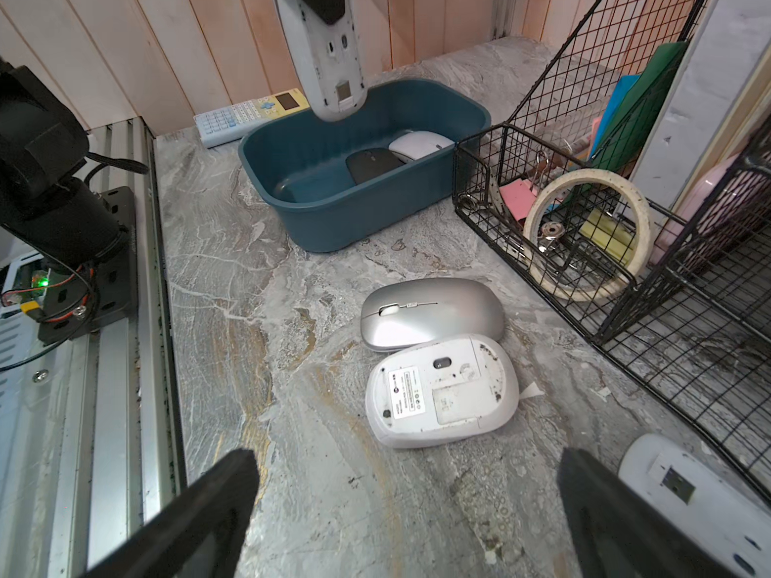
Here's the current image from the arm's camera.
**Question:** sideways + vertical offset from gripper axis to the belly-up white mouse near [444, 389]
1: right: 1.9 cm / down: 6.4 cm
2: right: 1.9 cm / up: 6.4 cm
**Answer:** 1

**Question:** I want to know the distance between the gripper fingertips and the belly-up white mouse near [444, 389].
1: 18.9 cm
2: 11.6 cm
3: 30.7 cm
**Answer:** 2

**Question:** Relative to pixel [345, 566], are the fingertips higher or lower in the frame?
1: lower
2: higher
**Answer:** 2

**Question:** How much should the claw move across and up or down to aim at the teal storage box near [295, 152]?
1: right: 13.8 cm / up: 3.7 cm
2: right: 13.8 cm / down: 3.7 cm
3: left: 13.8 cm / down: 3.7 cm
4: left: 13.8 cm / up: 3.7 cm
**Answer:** 4

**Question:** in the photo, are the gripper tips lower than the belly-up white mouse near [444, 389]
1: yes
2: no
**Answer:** 1

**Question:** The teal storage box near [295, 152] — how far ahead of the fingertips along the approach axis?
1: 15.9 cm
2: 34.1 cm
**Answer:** 2

